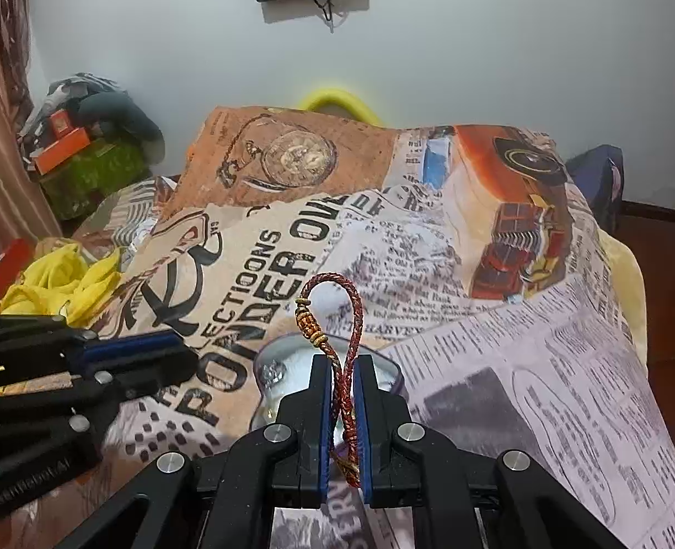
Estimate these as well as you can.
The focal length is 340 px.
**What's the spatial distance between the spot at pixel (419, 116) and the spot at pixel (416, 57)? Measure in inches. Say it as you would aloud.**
ten inches

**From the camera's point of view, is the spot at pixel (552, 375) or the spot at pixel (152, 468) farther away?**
the spot at pixel (552, 375)

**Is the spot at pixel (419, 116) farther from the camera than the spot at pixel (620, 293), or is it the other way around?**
the spot at pixel (419, 116)

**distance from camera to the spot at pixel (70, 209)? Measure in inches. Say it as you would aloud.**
fifty inches

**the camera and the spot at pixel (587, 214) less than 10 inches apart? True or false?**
false

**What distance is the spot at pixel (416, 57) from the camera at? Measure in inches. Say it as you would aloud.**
forty-two inches

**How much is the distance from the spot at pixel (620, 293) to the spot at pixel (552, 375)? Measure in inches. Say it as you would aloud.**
nine inches

